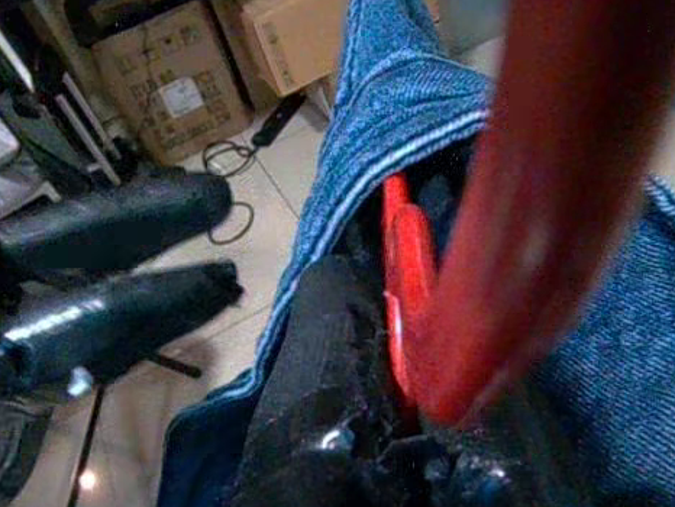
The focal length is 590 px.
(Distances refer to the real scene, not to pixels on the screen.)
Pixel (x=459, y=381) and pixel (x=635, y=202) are 1.1in apart.
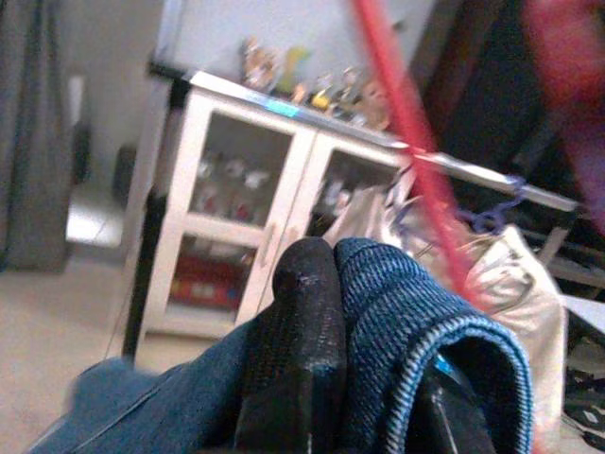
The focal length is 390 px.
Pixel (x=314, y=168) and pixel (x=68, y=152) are 28.7in apart.
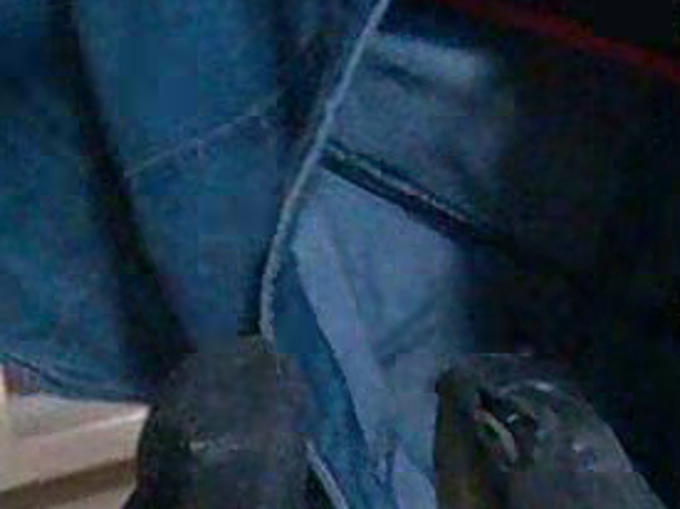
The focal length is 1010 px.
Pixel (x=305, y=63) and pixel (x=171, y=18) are 2.1in apart.
